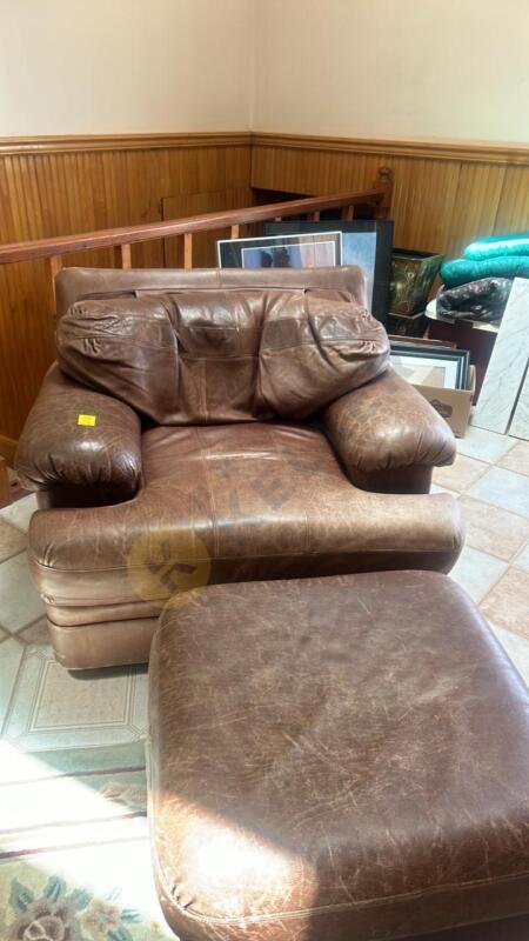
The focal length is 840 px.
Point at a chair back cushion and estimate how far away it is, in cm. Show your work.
Location: (222, 351)
Edges: (58, 351), (387, 353)
Span in the image = √((387 − 58)² + (353 − 351)²) = 329 px
Physical span ≈ 88.3 cm
Distance = focal length × physical span ÷ span in the image = 840 × 88.3 ÷ 329 = 225.4 cm
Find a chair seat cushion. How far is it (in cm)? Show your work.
Location: (230, 521)
Edges: (33, 546), (449, 496)
Span in the image = √((449 − 33)² + (546 − 496)²) = 419 px
Physical span ≈ 95.1 cm
Distance = focal length × physical span ÷ span in the image = 840 × 95.1 ÷ 419 = 190.7 cm
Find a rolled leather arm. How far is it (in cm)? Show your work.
Location: (79, 445)
Edges: (40, 389), (120, 501)
Span in the image = √((120 − 40)² + (501 − 389)²) = 138 px
Physical span ≈ 30.8 cm
Distance = focal length × physical span ÷ span in the image = 840 × 30.8 ÷ 138 = 187.5 cm
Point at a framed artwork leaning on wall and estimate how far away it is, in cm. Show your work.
Location: (356, 252)
Edges: (266, 222), (390, 275)
Span in the image = √((390 − 266)² + (275 − 222)²) = 135 px
Physical span ≈ 56.4 cm
Distance = focal length × physical span ÷ span in the image = 840 × 56.4 ÷ 135 = 350.9 cm
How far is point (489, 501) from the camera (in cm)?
277.1
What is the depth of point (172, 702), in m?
1.482
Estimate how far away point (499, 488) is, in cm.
284.7
